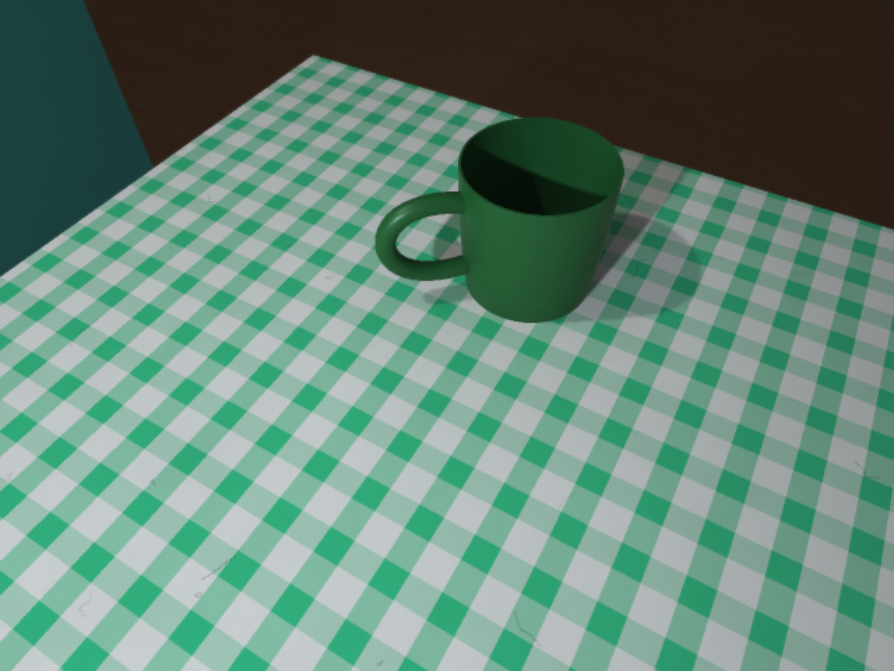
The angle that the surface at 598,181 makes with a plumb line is 2 degrees.
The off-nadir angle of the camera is 40 degrees.
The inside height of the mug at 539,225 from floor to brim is 0.068 metres.
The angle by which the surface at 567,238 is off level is 89 degrees.
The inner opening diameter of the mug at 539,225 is 0.071 metres.
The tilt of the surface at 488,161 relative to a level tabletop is 88 degrees.
